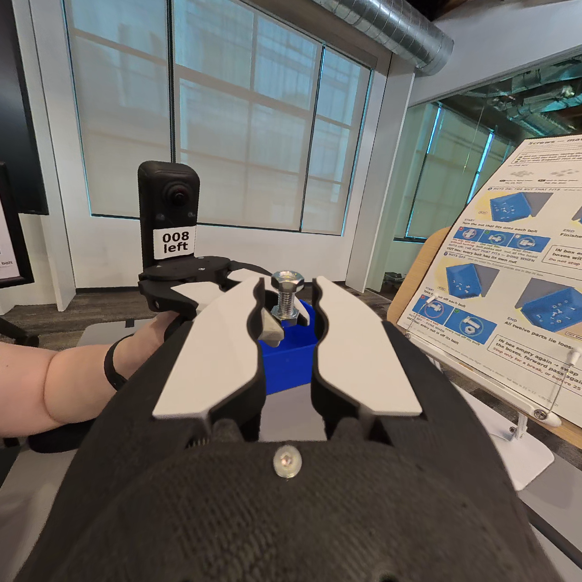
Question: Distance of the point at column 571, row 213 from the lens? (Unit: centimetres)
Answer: Around 34.7 cm.

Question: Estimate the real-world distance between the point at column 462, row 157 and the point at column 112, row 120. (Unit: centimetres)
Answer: Close to 508.9 cm.

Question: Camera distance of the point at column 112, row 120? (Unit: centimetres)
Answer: I'd estimate 215.6 cm.

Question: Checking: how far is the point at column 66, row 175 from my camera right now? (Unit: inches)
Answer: Roughly 82.2 in.

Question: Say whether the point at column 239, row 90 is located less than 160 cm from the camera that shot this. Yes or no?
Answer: No

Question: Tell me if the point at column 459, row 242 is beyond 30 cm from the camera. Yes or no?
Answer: Yes

